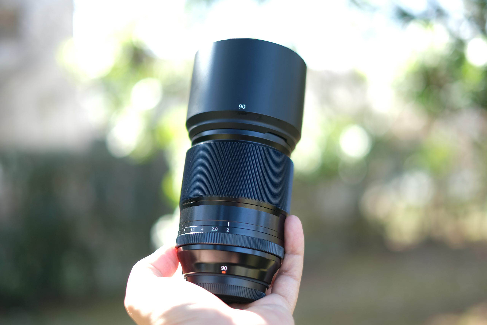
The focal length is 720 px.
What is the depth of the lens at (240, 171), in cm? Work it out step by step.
Edges: (250, 39), (229, 303)
True span ≈ 18.3 cm
Apparent span = √((250 - 229)² + (303 - 39)²) = 265 px
Depth = focal length × true span / apparent span = 720 × 18.3 / 265 = 49.7 cm
